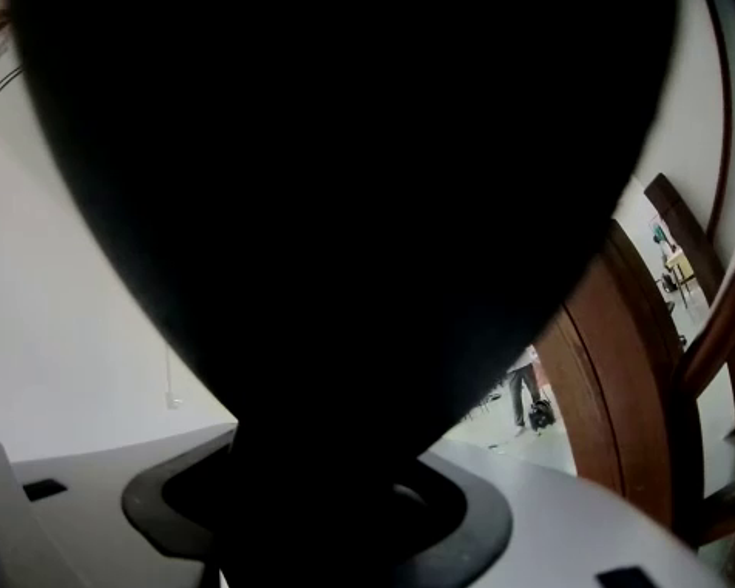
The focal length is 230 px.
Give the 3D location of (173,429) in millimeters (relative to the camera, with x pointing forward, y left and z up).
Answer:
(851, 1012, -733)

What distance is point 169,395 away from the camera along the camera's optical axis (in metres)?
0.931

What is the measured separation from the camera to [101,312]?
62.5cm

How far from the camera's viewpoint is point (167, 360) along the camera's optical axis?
1.033m

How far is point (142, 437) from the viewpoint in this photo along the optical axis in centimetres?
62.2

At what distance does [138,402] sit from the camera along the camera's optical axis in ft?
2.251

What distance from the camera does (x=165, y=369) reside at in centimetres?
98.9

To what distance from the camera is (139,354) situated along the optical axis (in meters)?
0.813

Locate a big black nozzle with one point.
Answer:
(334, 201)

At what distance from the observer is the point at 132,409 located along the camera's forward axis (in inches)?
24.76
